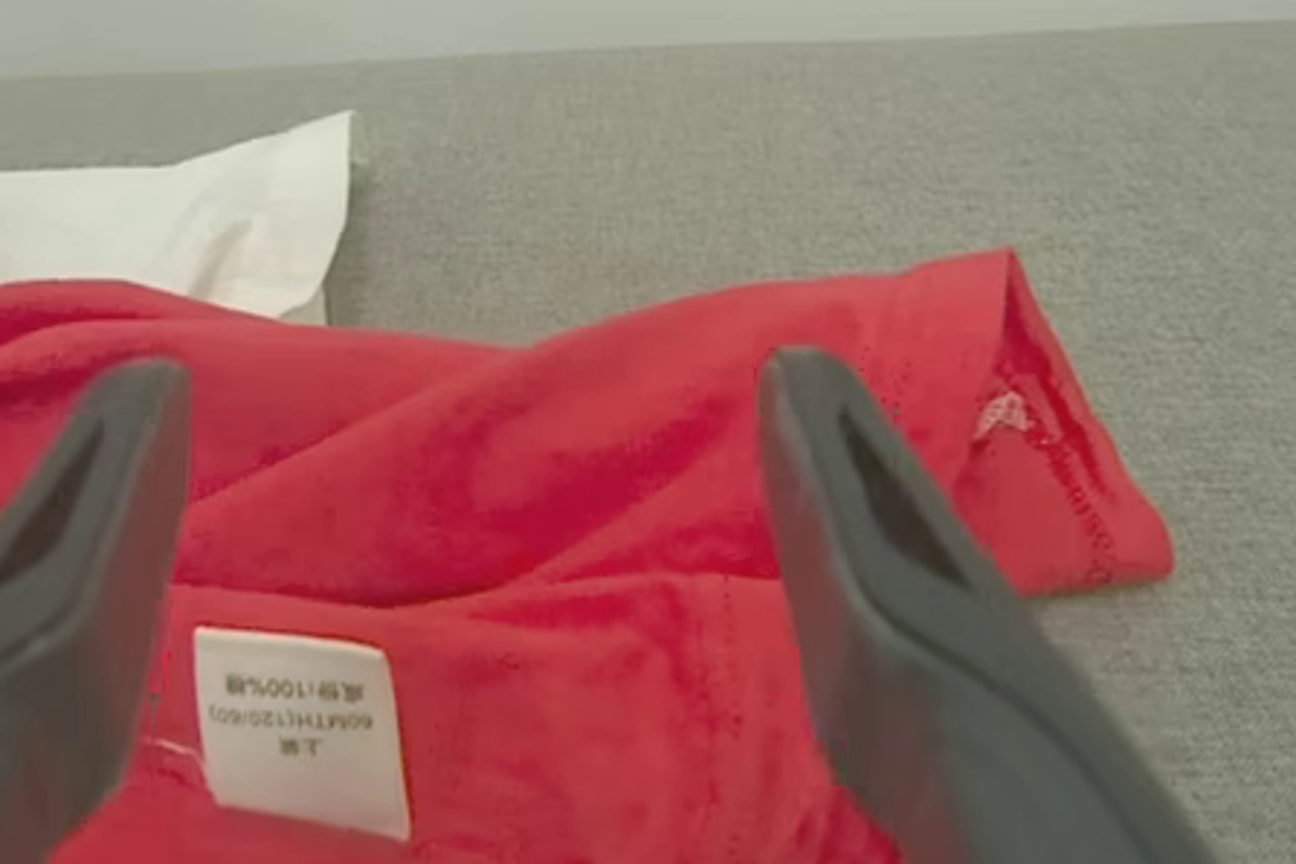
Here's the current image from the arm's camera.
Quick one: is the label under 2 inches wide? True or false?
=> true
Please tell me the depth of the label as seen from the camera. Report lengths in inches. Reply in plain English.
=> Somewhere near 7.2 inches.
